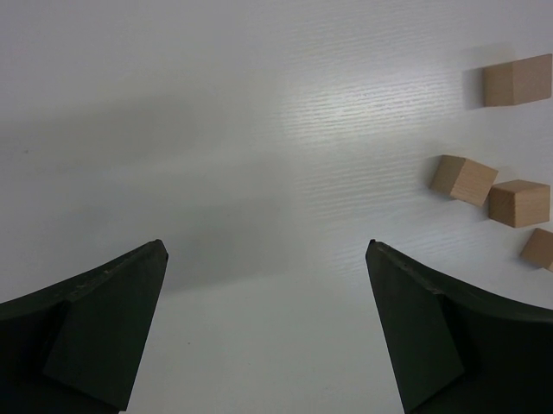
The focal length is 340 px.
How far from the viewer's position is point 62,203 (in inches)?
9.82

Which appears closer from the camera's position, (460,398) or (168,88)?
(460,398)

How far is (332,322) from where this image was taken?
0.969 feet

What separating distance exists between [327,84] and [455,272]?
19.6 cm

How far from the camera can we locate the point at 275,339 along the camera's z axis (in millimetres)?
294

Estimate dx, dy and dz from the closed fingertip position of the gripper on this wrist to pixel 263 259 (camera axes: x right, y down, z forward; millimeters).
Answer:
(-6, 23, 126)

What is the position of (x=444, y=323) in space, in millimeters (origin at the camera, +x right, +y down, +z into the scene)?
(40, 28, 82)

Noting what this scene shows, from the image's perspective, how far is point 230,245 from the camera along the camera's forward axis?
27.0 cm

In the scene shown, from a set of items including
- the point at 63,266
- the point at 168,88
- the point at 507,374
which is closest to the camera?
the point at 507,374

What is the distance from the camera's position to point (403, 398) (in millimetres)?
109

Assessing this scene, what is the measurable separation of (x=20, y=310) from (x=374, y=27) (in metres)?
0.26

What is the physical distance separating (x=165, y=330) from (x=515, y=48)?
0.36 meters

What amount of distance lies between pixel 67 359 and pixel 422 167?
0.853 feet

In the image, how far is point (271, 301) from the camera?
285mm

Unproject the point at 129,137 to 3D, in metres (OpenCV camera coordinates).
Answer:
(-0.109, -0.051, 0.243)

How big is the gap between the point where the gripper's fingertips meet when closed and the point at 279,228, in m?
0.12

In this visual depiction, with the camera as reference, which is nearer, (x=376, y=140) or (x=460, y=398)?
(x=460, y=398)

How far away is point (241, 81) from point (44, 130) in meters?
0.14

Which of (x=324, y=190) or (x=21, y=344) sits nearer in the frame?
(x=21, y=344)

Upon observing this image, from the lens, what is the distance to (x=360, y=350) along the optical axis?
0.30 metres

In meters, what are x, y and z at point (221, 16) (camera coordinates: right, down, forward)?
(-0.040, -0.131, 0.230)

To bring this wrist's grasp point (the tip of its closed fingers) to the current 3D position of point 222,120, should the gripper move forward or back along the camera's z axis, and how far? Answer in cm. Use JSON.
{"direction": "forward", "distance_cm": 9.7}

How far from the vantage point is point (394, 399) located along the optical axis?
32.2 cm

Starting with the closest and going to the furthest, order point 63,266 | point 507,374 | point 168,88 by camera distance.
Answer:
point 507,374 < point 168,88 < point 63,266

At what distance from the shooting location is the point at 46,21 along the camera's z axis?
0.22 meters

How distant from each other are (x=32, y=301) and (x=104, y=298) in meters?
0.02

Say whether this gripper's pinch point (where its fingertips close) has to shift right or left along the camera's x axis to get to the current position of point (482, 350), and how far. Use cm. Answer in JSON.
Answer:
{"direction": "right", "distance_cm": 4.7}
